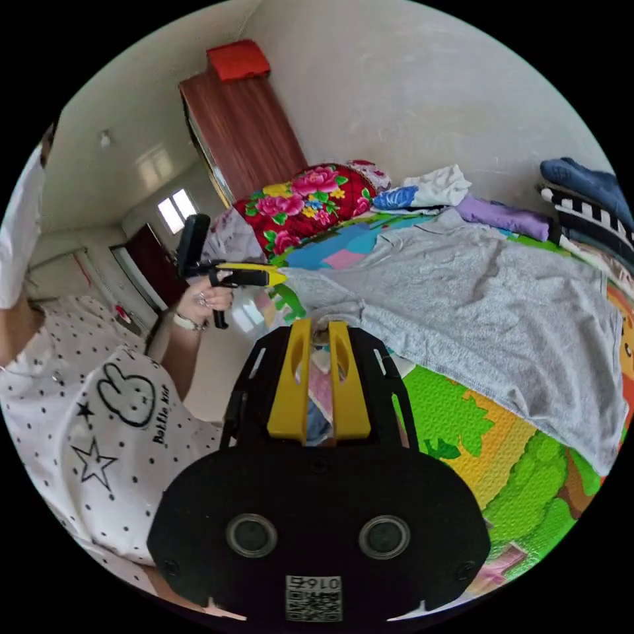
Prompt: Could you estimate how far pixel [300, 411] is from the camera? [cm]
Response: Pixel [300, 411] sits about 6.6 cm away.

Prompt: what depth is pixel [249, 397] at
[cm]
Response: I'd estimate 6.9 cm.

Prompt: As seen in the photo, which lies farther from the camera: pixel [485, 301] or pixel [451, 269]?
Response: Pixel [451, 269] is more distant.

